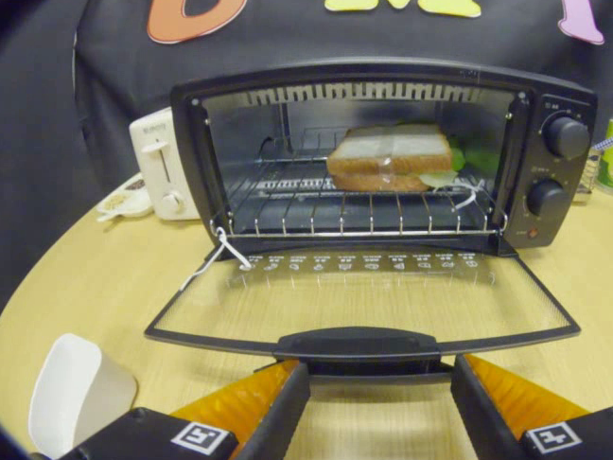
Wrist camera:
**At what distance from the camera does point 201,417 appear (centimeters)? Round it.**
~9 centimeters.

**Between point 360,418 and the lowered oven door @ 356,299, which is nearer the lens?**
Point 360,418.

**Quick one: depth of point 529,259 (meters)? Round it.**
~0.23 meters.

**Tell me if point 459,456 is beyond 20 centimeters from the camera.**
No.

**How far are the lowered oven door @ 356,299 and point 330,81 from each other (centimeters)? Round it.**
~18 centimeters.

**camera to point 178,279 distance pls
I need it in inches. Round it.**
~11 inches.

